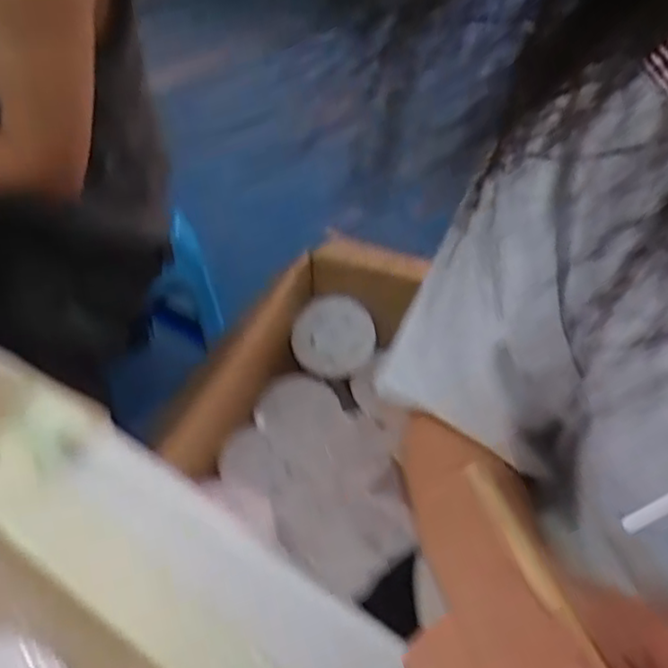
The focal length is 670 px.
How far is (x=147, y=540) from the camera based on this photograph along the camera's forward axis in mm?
399

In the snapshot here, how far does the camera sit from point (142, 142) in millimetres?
902

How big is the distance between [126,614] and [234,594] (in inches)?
2.38

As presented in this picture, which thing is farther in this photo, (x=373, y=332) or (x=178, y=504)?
(x=373, y=332)

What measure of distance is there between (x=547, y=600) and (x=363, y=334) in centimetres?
88.1

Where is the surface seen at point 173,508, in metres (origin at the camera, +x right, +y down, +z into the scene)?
(-0.099, 0.108, 0.413)

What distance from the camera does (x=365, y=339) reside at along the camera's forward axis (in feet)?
3.453

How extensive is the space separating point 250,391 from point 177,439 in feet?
0.414

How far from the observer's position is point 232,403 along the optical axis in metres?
0.952

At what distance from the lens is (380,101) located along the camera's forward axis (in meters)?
1.861

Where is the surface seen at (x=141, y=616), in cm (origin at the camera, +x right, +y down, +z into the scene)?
(-10.6, 15.5, 36.9)

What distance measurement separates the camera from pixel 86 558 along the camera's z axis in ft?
1.284

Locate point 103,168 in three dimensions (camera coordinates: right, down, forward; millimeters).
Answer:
(-293, -211, 852)

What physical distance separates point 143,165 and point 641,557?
32.23 inches

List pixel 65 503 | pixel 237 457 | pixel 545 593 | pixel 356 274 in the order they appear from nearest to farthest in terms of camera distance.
1. pixel 545 593
2. pixel 65 503
3. pixel 237 457
4. pixel 356 274

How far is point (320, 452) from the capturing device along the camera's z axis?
0.951m

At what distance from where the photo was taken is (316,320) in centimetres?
102.6

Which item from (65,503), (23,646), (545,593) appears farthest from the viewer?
(65,503)

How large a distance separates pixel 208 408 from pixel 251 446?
8.0 cm

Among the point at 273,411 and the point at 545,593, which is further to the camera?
the point at 273,411

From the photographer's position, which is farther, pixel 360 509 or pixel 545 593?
pixel 360 509

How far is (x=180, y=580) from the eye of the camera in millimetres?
381

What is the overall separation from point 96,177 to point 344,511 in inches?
21.97
